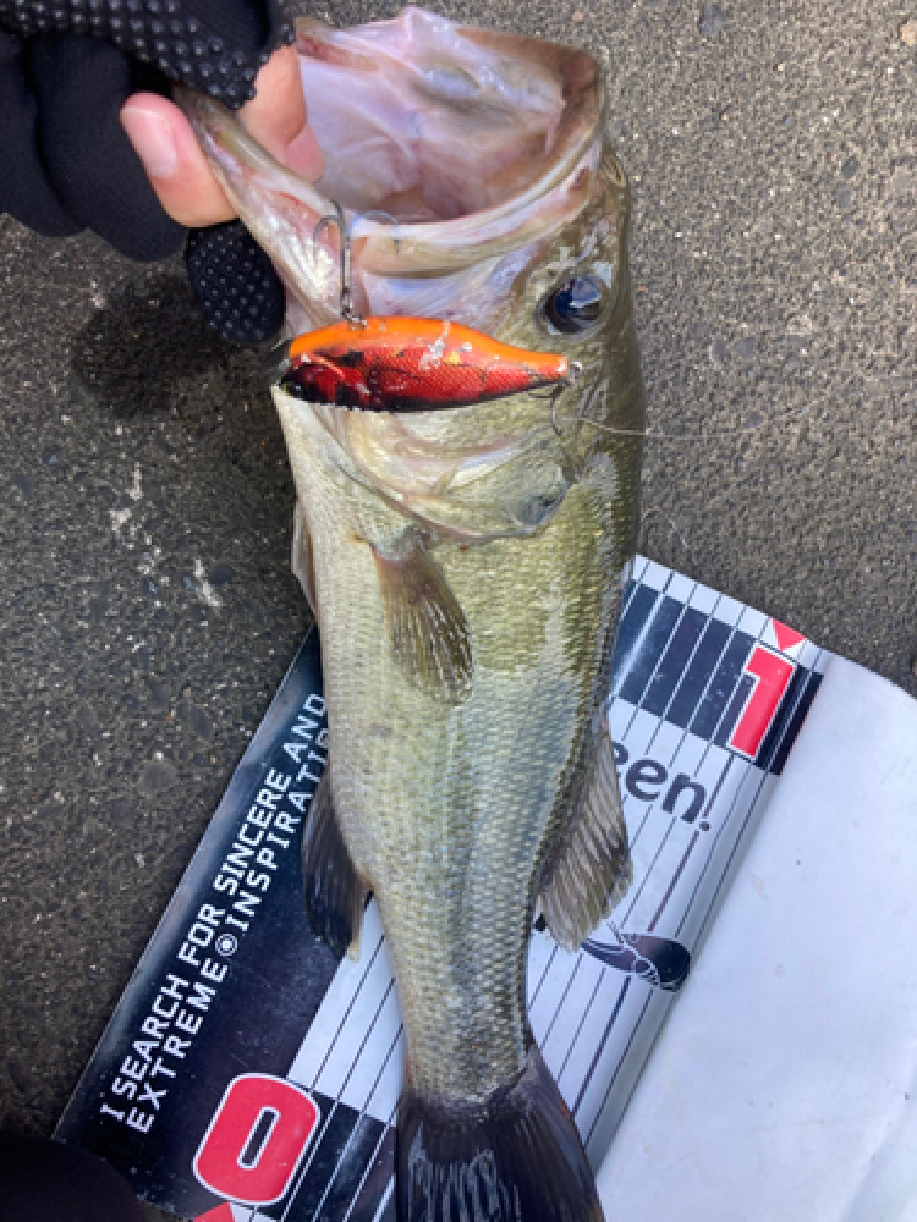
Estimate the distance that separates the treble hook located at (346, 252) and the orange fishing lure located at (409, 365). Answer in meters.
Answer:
0.039 meters
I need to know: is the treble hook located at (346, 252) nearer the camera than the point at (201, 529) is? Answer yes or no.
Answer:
Yes
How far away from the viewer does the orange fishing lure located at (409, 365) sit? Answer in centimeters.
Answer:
23.3 centimeters
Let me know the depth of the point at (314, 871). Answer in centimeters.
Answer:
35.5 centimeters
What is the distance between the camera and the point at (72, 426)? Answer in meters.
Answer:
0.360 meters
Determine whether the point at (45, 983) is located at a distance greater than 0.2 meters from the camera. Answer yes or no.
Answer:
Yes
